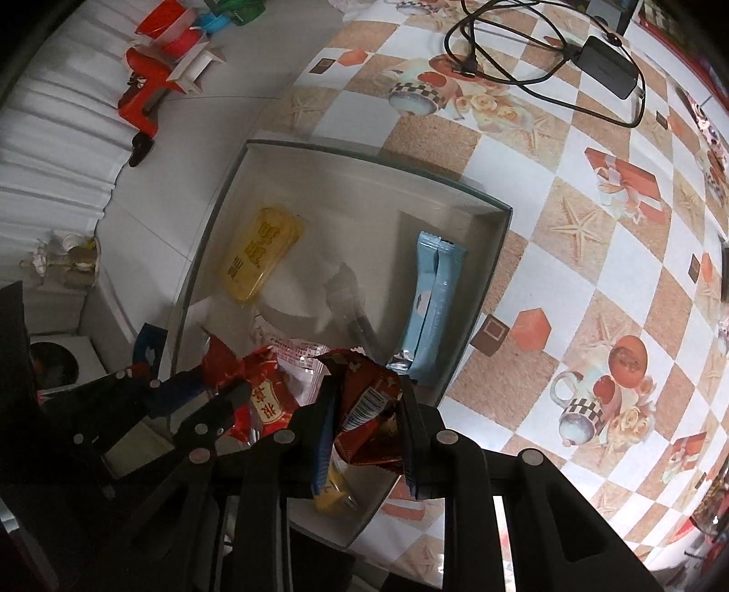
In camera coordinates, the checkered cloth seen at [591, 255] has a depth of 18.7 cm.
Of the crumpled dark red packet seen at [368, 400] and the spot at pixel [313, 504], the camera is farther from the spot at pixel [313, 504].
The spot at pixel [279, 441] lies at roughly 7.5 cm from the camera.
From where the picture was taken, the spot at pixel [519, 432] is about 20.7 cm away.
The distance from the camera to the spot at pixel [243, 353] is 25.9 cm.
The Euclidean distance from the crumpled dark red packet seen at [368, 400] to the checkered cloth seen at [591, 255] measures 23.4 cm.
Seen from the camera, the spot at pixel [295, 176] lies at a depth of 24.7 cm.
From where the picture was taken, the spot at pixel [263, 543] is about 3.9 cm away.
